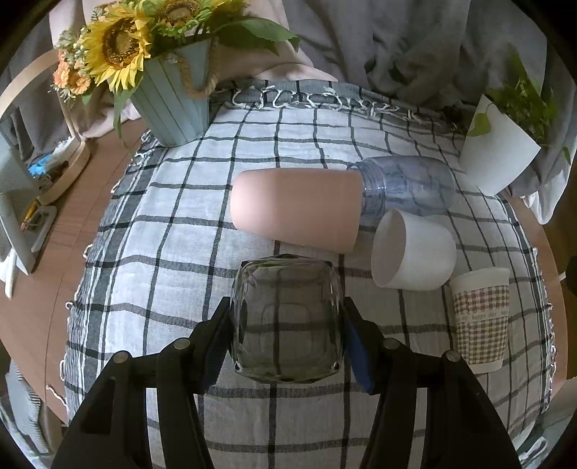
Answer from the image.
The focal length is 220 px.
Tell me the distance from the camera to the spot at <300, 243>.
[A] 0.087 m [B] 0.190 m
B
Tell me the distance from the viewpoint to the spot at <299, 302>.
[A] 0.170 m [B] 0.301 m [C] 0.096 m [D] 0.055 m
C
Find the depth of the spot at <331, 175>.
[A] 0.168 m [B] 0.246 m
A
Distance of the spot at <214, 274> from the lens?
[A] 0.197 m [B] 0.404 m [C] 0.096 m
A
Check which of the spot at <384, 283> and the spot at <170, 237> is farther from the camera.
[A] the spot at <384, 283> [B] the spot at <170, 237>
B
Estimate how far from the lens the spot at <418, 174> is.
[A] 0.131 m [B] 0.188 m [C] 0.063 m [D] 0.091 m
B
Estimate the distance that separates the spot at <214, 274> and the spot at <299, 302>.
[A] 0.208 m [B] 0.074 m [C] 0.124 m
C
